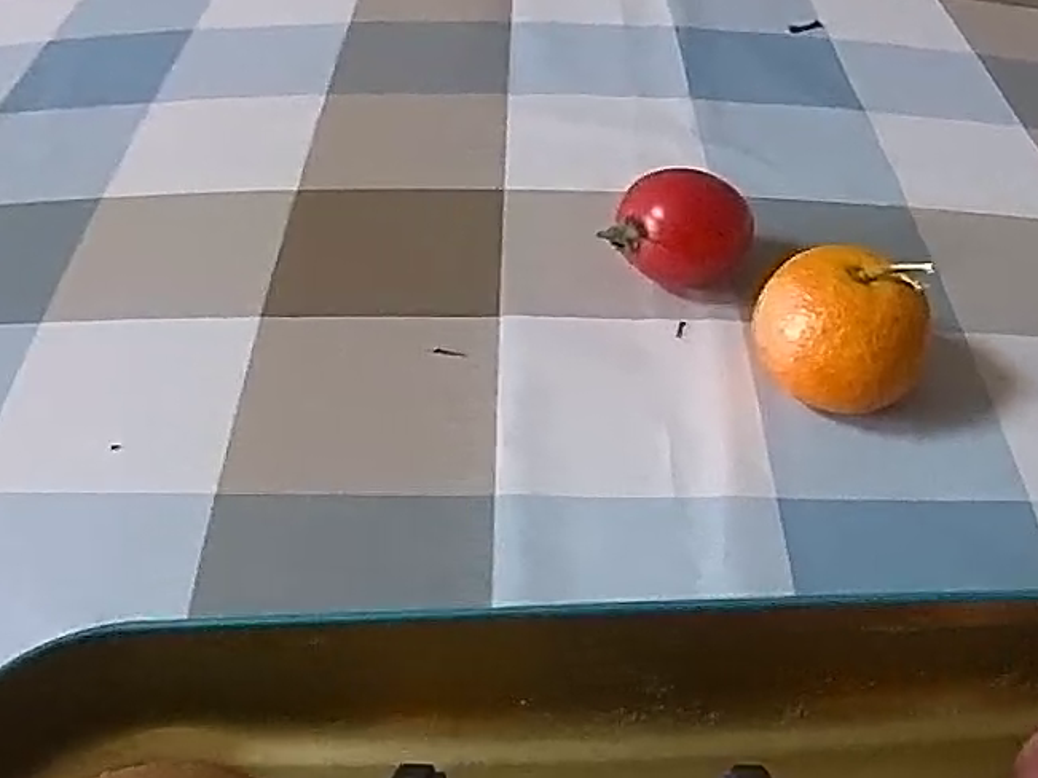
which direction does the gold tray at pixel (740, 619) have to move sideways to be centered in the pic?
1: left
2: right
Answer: 1: left
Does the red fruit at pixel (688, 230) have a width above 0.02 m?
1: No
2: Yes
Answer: 2: Yes
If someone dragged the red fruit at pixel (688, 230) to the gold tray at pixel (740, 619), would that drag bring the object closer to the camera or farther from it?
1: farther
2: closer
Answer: 2: closer
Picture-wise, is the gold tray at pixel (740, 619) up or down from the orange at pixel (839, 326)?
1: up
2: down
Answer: 2: down
